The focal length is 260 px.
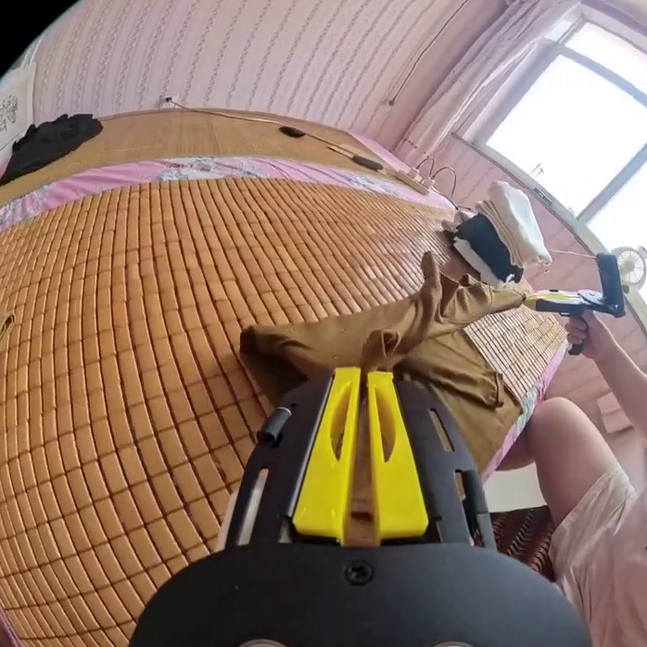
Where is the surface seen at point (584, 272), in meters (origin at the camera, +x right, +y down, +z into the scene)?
(1.495, -0.387, 1.034)

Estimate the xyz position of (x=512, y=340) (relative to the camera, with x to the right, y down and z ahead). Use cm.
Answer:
(50.9, 3.1, 59.1)

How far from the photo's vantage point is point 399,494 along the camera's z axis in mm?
59

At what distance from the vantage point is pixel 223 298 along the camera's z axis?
1.220ft

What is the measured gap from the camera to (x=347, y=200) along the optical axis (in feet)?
2.407

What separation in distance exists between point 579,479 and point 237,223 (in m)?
0.846

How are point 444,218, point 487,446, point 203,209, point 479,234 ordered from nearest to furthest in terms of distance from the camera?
1. point 487,446
2. point 203,209
3. point 479,234
4. point 444,218

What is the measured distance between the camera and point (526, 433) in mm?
478

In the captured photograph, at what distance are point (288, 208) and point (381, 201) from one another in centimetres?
39.2

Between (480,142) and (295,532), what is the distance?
7.481 ft

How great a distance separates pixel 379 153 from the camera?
1.372 m

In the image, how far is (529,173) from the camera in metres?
1.267

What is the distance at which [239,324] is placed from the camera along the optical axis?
0.354m

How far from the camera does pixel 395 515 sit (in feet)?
0.175

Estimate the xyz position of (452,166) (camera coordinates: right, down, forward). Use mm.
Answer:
(878, -1197, 1603)

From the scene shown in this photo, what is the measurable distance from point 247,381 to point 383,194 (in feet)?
2.791

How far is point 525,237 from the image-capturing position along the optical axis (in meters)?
0.586

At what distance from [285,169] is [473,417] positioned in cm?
83.5

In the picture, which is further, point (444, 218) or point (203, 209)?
point (444, 218)

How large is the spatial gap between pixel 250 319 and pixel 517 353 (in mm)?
644

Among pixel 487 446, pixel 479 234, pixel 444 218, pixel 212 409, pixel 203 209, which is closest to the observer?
pixel 212 409

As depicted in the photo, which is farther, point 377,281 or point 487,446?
point 377,281

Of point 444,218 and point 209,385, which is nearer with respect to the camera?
point 209,385
